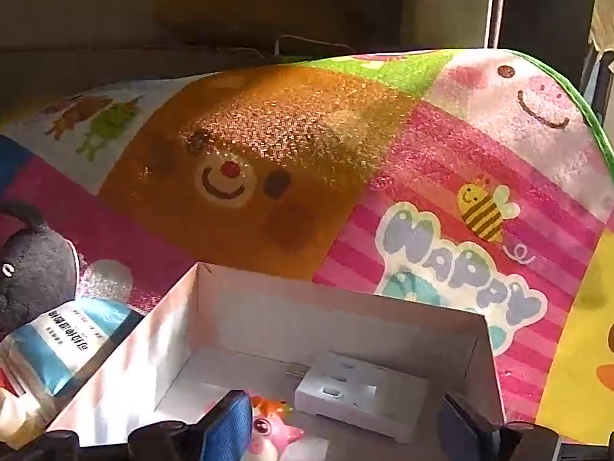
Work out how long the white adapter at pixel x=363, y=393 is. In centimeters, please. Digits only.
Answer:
7.5
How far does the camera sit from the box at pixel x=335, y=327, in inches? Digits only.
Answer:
12.9
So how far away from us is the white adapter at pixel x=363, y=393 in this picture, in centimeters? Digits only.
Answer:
30.5
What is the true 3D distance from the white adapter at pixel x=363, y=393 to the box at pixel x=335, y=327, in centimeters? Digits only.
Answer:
4.8
